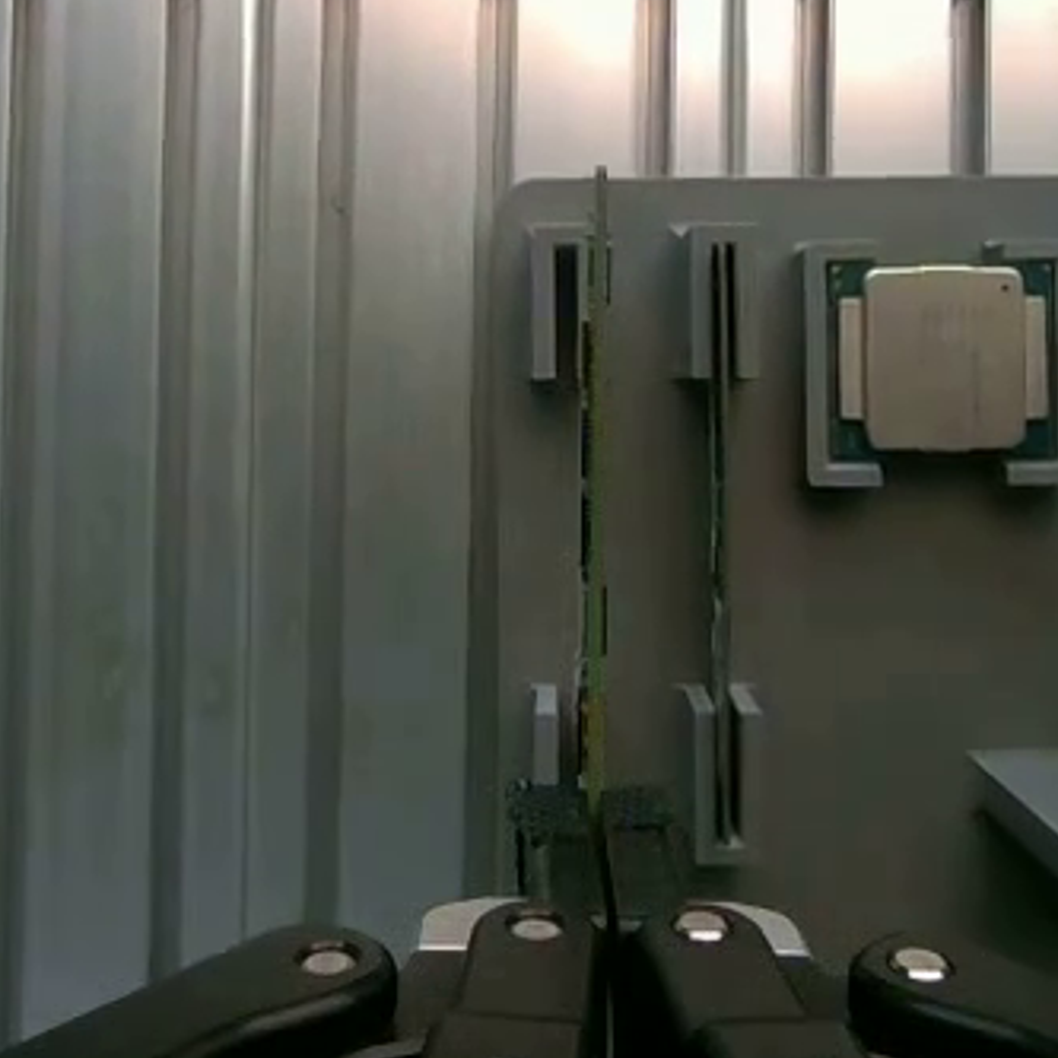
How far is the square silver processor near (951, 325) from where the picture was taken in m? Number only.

0.293

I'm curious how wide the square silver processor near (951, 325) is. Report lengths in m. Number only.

0.039

